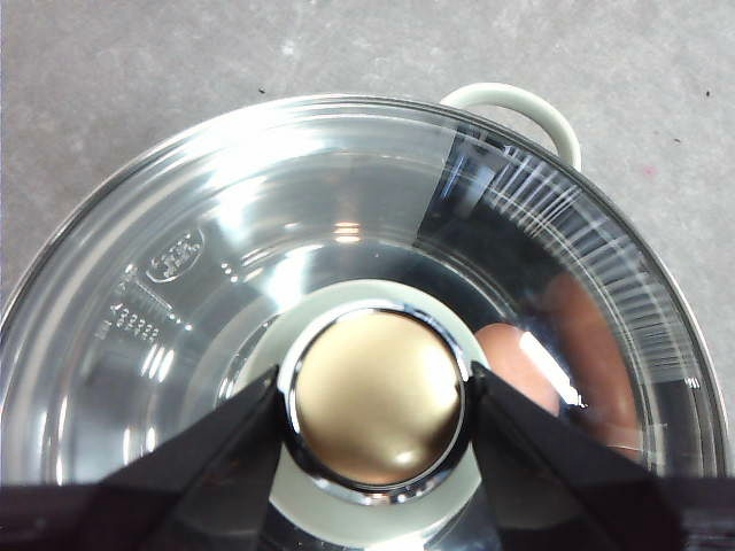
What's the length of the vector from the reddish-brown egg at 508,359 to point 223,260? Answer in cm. 13.5 cm
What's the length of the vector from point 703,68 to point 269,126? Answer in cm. 36.6 cm
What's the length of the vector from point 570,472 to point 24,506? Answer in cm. 7.2 cm
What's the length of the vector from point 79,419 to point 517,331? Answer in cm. 18.5 cm
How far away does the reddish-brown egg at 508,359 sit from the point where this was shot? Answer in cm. 24.2 cm
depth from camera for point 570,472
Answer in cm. 8.1 cm
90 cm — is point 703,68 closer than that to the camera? Yes
